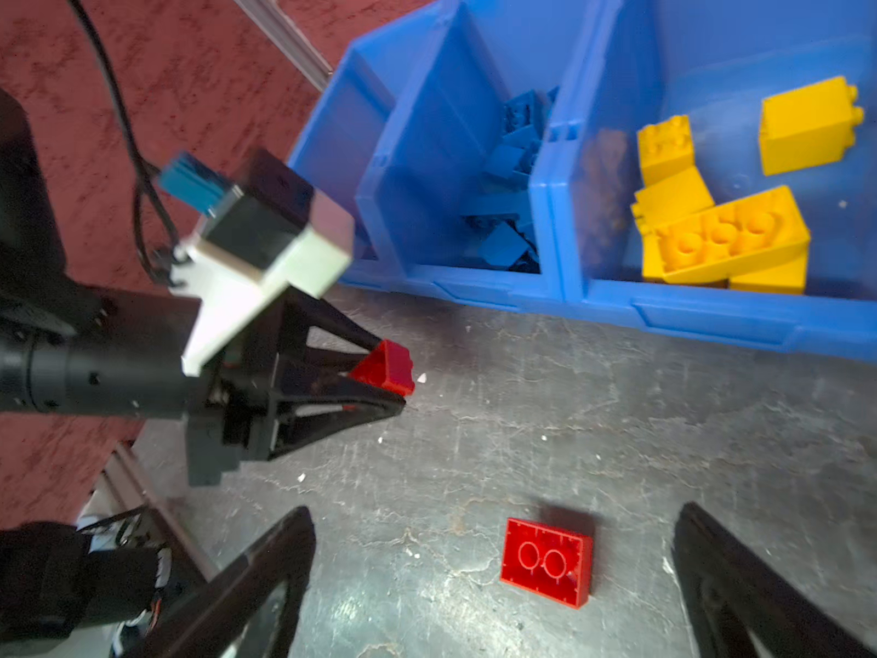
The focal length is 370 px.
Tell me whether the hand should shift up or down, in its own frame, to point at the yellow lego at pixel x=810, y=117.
up
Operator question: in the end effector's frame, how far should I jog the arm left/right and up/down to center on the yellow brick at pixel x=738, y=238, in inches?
right by 5.0 in, then up by 1.5 in
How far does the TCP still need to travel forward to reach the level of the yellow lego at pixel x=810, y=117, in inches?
~7.0 in
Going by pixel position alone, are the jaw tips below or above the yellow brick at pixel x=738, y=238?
below
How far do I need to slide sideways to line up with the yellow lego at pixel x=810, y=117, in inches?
right by 7.3 in
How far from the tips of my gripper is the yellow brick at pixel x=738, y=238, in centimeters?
~18.3 cm
